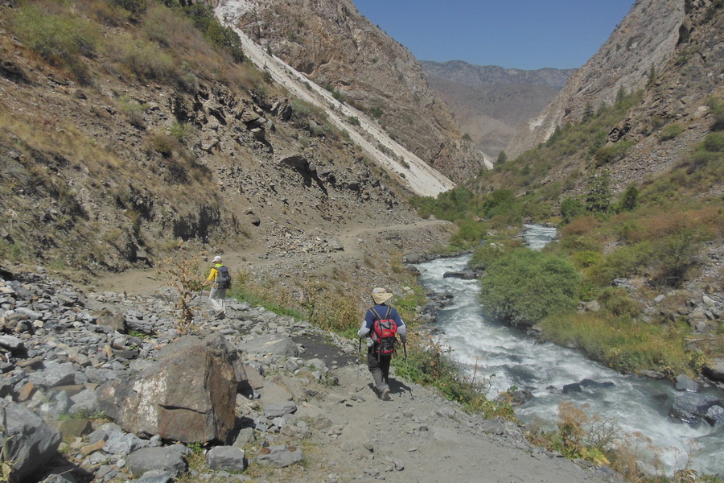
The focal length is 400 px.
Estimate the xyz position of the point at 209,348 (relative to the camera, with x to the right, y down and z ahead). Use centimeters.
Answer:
(-142, 100, 372)

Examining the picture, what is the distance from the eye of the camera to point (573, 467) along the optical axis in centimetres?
515

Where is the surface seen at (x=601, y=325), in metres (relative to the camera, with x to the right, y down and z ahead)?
(6.86, 2.41, 11.44)

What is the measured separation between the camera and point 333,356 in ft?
22.7

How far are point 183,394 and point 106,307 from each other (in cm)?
416

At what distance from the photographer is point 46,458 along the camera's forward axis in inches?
97.5

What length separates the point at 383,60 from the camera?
68938 mm

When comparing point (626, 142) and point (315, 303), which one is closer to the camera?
point (315, 303)

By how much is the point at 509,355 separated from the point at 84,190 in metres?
12.0

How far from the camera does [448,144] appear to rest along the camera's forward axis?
71.4m

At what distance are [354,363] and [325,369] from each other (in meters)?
0.63

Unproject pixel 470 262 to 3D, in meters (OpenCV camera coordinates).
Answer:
(5.80, 1.10, 21.39)

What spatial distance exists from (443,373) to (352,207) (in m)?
19.1

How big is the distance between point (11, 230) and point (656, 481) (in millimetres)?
11625

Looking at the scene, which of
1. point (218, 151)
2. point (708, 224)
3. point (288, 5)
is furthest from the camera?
point (288, 5)

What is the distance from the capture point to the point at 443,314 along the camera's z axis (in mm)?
14391

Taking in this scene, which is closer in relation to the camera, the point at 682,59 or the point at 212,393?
the point at 212,393

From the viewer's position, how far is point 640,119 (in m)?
35.2

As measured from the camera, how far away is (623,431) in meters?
7.38

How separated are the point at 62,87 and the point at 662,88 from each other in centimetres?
4334

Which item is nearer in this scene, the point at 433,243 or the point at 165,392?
the point at 165,392

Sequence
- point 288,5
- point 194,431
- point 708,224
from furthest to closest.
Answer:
point 288,5, point 708,224, point 194,431

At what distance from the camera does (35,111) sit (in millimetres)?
10898
